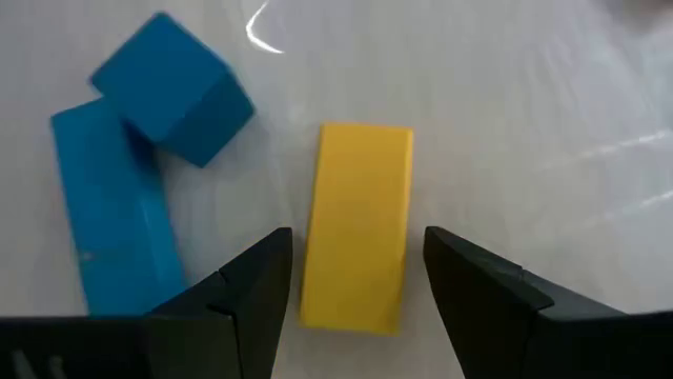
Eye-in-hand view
**Question:** How wide must the gripper open to fit around the yellow bar at pixel (362, 168)? No need to be exact. Spell it out.
**Answer:** Three centimetres

**Question:** Tell me the distance between the yellow bar at pixel (362, 168) and the blue bar at pixel (111, 220). No need to be exact. Spell it out.
**Answer:** Seven centimetres

**Question:** What is the longest dimension of the yellow bar at pixel (362, 168)? No need to be exact. Spell it out.
**Answer:** Six centimetres

**Question:** From this vantage point, how far off is the blue cube at pixel (175, 90)? No need to be exact. Spell it out.
**Answer:** Nine centimetres

